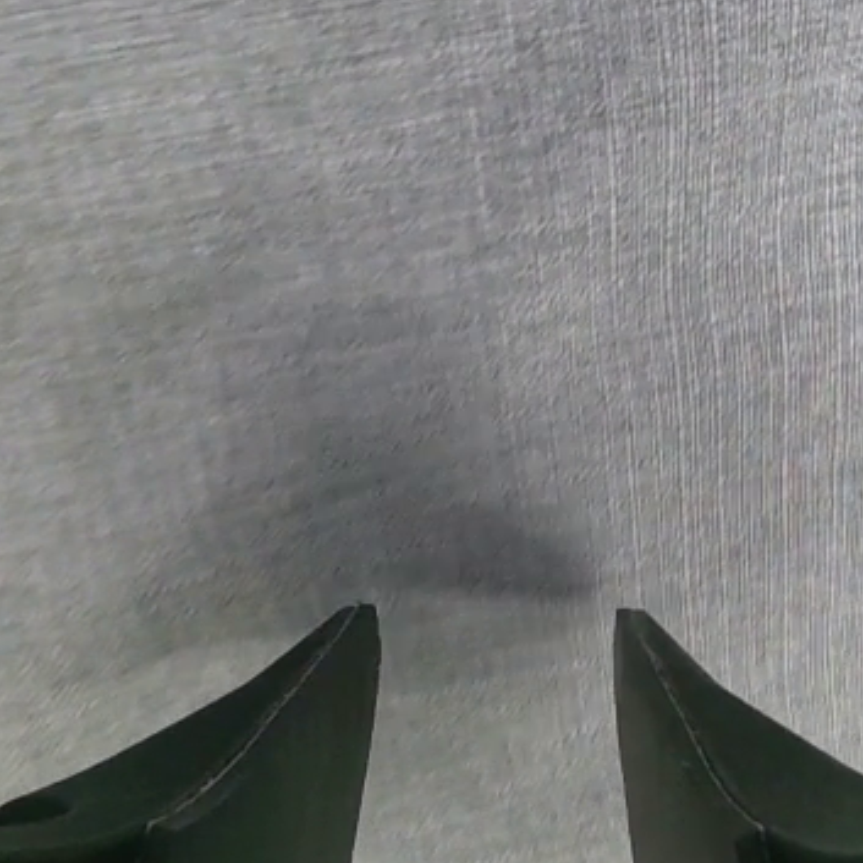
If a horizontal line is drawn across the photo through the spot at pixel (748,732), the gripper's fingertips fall above it.
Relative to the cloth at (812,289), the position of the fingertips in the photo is lower.
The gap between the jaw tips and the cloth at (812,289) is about 7.1 cm.
